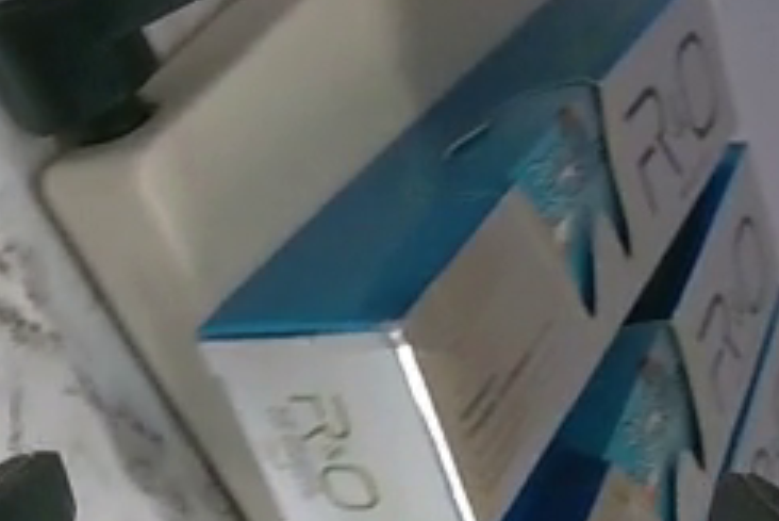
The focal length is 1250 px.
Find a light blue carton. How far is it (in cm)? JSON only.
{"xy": [407, 356], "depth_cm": 19.8}
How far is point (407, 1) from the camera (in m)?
0.277
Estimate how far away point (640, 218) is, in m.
0.287
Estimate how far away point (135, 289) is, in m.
0.225
